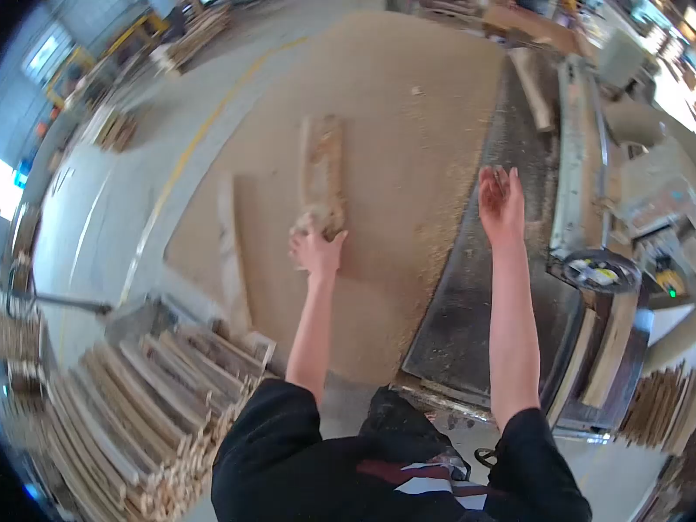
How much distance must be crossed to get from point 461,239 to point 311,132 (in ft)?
1.706

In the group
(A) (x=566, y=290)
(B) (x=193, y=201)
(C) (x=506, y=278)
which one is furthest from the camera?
(B) (x=193, y=201)

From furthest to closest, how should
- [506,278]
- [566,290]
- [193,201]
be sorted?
[193,201] > [566,290] > [506,278]

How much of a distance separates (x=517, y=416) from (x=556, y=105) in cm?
100.1

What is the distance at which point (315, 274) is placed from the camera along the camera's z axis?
0.570m

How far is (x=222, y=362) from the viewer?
41.69 inches

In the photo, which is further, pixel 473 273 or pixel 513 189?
pixel 473 273

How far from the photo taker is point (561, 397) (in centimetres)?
44.0

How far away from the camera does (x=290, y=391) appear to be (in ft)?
1.168

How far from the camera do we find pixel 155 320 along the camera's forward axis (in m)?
1.409

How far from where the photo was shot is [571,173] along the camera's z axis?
0.500 meters

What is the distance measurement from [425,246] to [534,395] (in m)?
0.437

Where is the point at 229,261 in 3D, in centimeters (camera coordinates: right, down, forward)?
(-32.1, 0.2, 67.3)

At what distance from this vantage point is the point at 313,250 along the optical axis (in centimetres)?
60.6

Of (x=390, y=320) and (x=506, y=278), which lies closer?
(x=506, y=278)

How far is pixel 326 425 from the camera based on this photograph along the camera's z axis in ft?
4.208

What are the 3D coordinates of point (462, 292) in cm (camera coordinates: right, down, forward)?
(27.0, 7.6, 59.1)

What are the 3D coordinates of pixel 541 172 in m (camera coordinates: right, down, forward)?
(0.585, -0.268, 0.623)

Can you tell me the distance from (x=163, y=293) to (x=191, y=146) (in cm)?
114.7

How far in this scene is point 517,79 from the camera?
66.3 centimetres

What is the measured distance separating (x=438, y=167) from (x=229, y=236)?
1.990ft

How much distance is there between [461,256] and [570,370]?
435mm

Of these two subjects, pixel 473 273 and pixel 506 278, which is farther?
pixel 473 273
